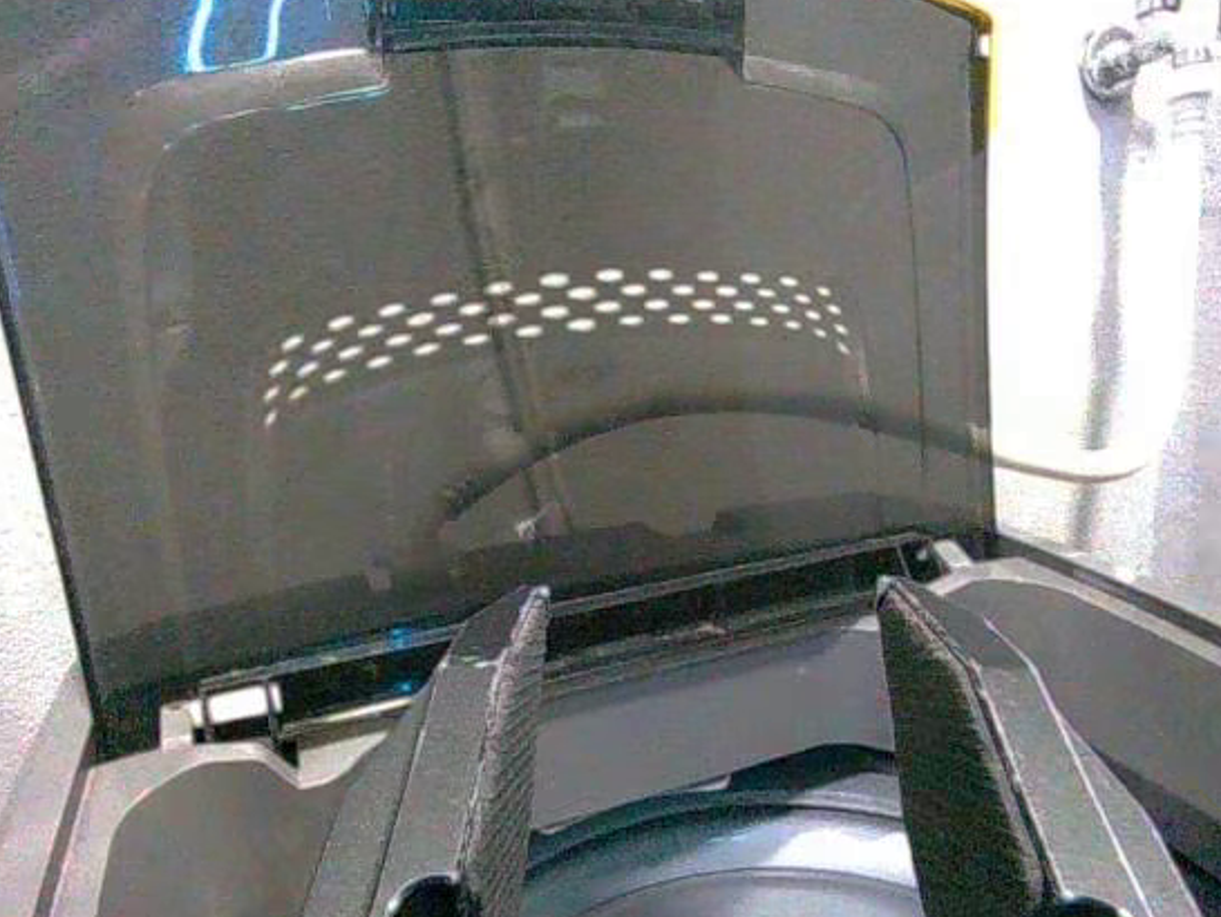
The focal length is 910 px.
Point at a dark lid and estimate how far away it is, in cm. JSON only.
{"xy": [439, 289], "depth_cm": 36.8}
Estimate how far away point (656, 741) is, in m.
0.42
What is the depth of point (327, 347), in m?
0.36
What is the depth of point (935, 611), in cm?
9.4
